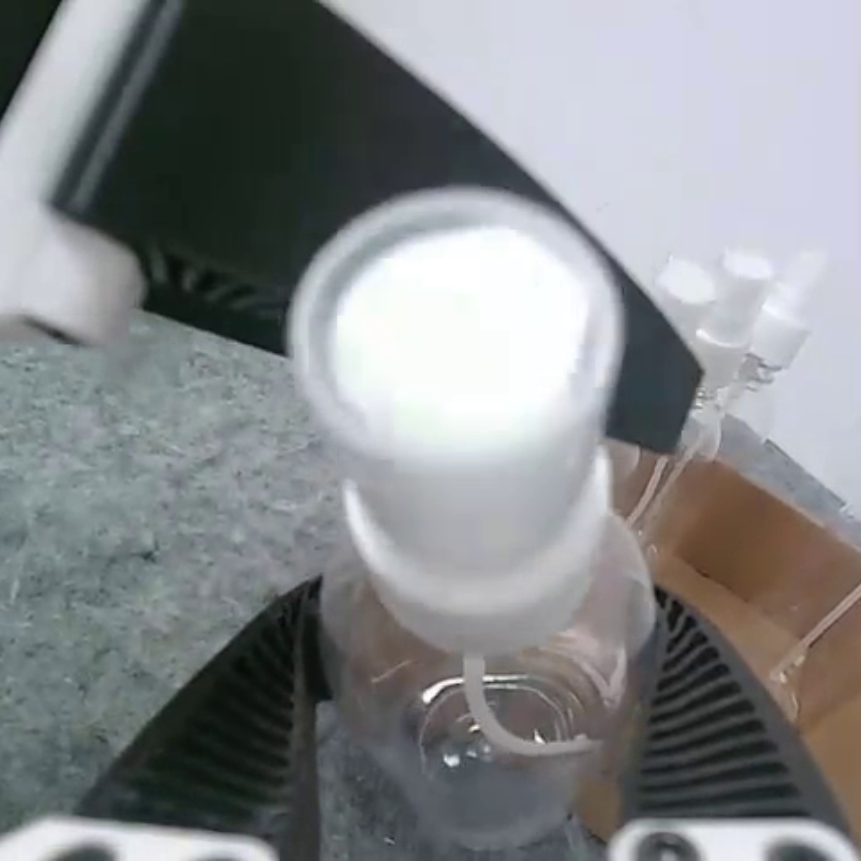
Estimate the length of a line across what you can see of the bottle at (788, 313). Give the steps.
True size ≈ 6.7 cm
Edges: (745, 424), (812, 252)
Apparent size = √((812 − 745)² + (424 − 252)²) = 185 px
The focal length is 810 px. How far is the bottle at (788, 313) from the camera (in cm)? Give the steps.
Depth = focal length × true size ÷ apparent size = 810 × 6.7 ÷ 185 = 29.3 cm
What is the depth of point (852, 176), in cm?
44.0
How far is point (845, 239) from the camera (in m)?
0.447
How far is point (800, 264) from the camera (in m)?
0.274
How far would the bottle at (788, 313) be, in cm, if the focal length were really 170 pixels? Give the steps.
Depth = focal length × true size ÷ apparent size = 170 × 6.7 ÷ 185 = 6.2 cm
